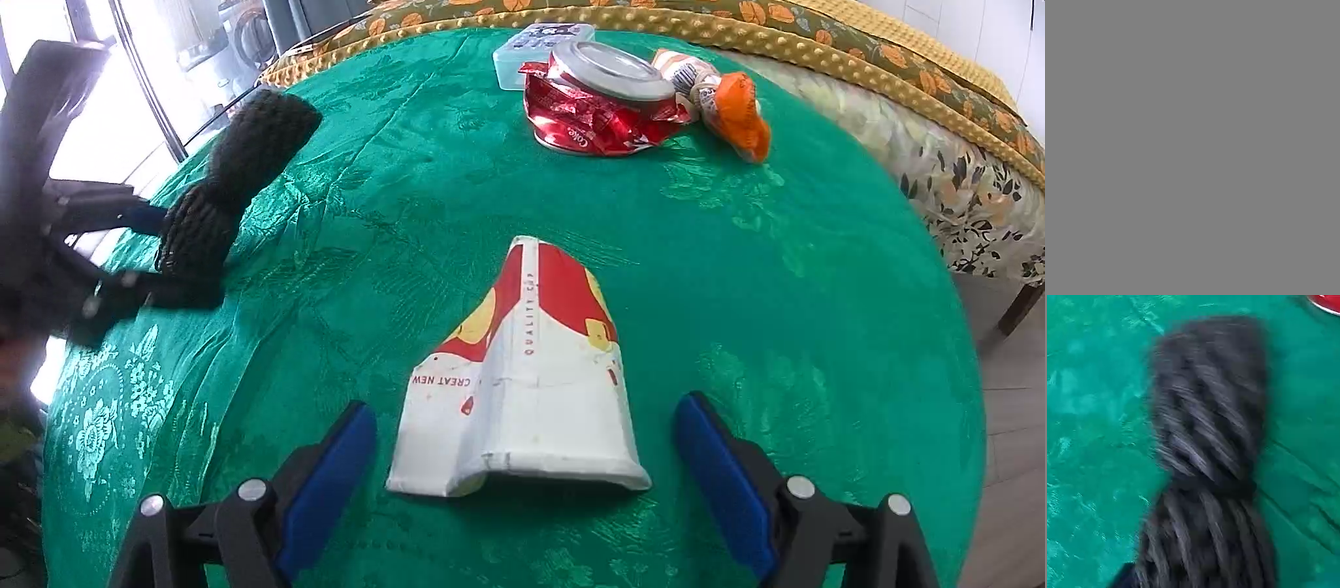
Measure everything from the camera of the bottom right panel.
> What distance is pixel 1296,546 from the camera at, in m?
0.126 m
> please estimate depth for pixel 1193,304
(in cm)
22.6 cm
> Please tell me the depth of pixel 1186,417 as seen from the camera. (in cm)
12.0 cm
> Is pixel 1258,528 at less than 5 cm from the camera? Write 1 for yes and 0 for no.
0
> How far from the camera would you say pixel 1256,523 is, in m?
0.107 m
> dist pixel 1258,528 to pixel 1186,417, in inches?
1.9 in
